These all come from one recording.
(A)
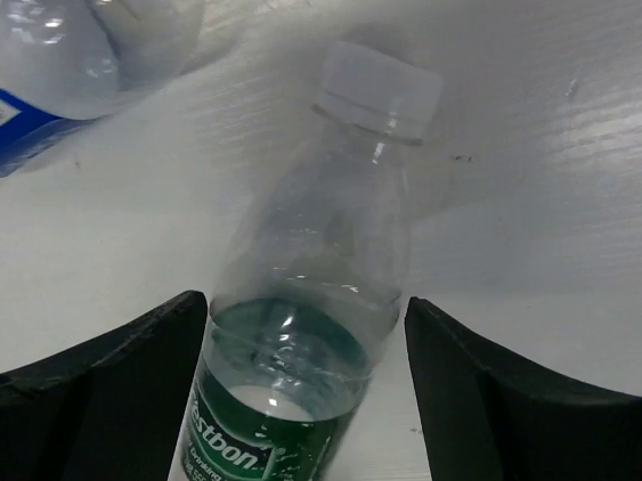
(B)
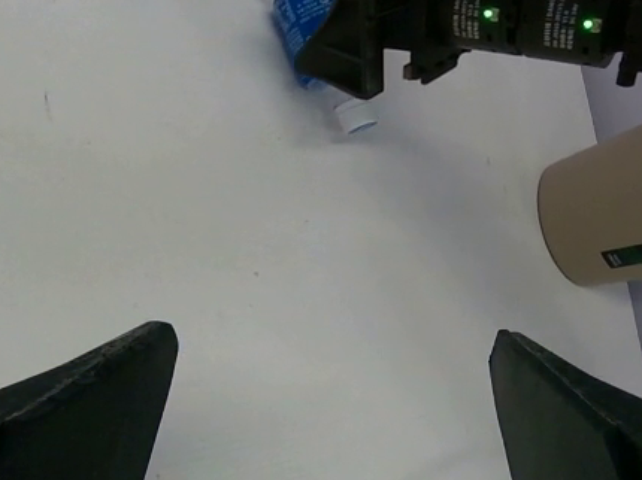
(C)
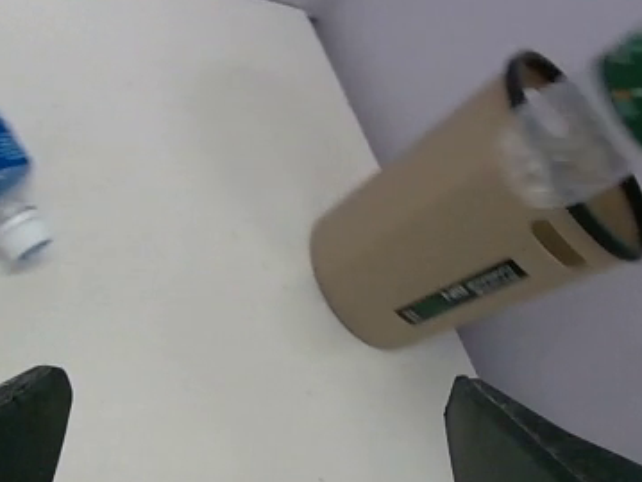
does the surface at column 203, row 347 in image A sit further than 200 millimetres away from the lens No
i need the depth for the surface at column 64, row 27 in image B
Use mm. 364
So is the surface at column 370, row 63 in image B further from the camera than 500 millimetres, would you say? No
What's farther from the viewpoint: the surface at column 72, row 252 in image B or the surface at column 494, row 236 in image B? surface at column 494, row 236 in image B
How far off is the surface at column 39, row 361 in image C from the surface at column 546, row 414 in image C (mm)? 588
